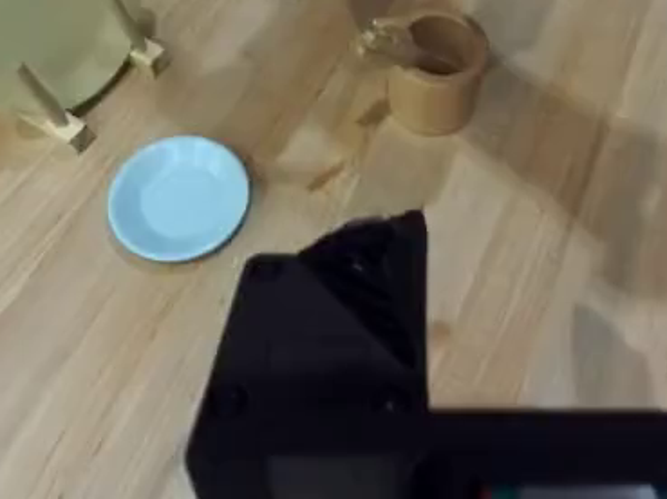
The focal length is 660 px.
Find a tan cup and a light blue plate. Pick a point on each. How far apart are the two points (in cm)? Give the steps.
Tan cup: at (431, 44), depth: about 40.7 cm
Light blue plate: at (178, 194), depth: about 38.8 cm
Difference in the image plane: about 17.5 cm
Depth difference = 40.7 - 38.8 = 1.9 cm
Straight-line distance = sqrt(difference in the image plane^2 + depth difference^2) = sqrt(17.5^2 + 1.9^2) = 17.6 cm
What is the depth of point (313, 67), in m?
0.437
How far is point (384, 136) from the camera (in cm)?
41.9
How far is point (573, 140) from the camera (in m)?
0.428
